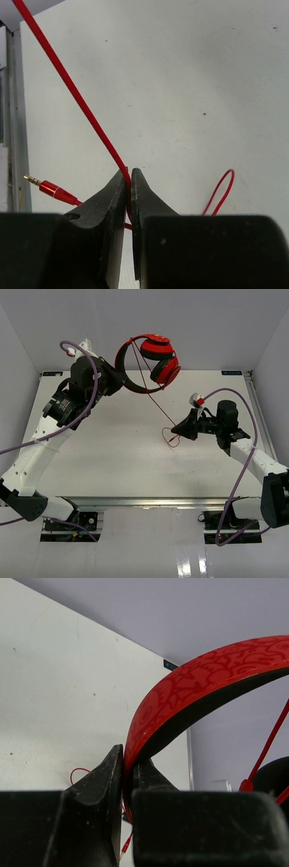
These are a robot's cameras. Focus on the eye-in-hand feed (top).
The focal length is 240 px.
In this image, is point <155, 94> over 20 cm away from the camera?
Yes.
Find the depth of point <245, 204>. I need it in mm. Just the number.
293
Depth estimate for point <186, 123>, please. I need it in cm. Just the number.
36.9
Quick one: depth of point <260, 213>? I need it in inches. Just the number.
11.2
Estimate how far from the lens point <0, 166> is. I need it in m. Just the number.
0.421
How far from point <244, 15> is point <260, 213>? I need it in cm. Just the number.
36.9
